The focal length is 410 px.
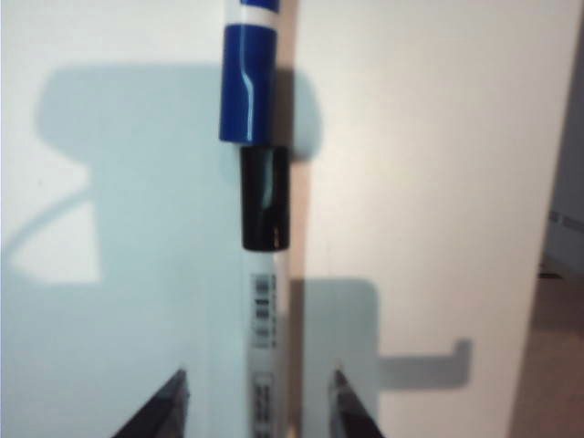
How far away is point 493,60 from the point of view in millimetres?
124

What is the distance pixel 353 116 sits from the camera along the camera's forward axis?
0.126 meters

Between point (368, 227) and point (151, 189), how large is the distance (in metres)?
0.069

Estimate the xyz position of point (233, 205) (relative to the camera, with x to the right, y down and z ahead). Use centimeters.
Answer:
(-2.1, -0.5, 13.0)

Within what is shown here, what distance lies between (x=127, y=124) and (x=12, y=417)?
0.358 feet

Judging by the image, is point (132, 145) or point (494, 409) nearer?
point (132, 145)

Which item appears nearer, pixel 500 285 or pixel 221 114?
pixel 221 114

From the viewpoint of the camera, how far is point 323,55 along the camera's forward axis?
122 millimetres

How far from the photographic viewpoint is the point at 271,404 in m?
0.133

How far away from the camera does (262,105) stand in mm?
113

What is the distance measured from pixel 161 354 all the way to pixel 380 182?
0.092m

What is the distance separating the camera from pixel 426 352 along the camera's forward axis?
0.143 metres

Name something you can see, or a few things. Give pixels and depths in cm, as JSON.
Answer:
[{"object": "black marker", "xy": [263, 347], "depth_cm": 12.9}, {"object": "black cap", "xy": [265, 199], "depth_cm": 12.0}]

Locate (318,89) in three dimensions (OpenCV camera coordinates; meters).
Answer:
(0.006, -0.039, 0.124)

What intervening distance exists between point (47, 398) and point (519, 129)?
0.583ft

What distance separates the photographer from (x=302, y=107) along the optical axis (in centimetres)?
12.4

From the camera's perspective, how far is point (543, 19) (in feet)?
0.401

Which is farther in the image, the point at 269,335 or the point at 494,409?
the point at 494,409
